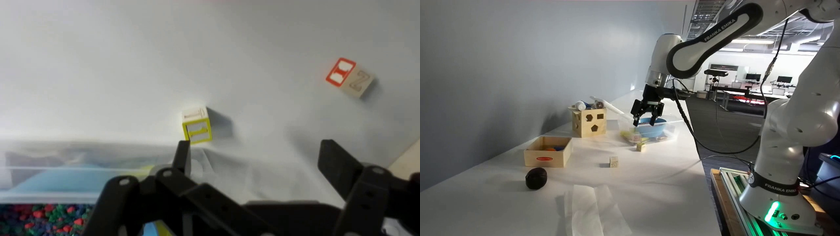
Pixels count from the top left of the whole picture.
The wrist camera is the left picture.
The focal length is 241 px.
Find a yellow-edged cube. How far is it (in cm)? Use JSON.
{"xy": [197, 125], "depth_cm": 26.3}
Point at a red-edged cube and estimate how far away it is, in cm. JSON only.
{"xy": [349, 77], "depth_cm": 26.0}
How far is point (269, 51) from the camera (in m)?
0.266
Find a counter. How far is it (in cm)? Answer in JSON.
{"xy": [131, 75], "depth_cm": 26.0}
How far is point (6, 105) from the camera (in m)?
0.256
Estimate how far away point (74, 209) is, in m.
0.242
